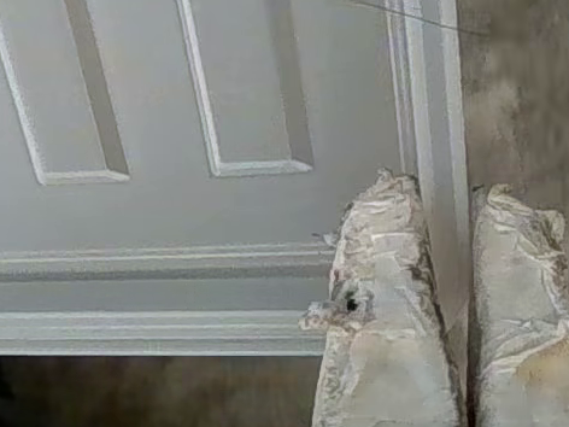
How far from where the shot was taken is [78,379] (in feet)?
2.00

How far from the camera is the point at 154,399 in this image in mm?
598

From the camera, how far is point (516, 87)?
1.766 feet

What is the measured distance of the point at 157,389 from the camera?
597mm

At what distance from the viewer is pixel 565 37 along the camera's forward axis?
53.1 centimetres

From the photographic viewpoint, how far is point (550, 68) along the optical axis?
534 millimetres
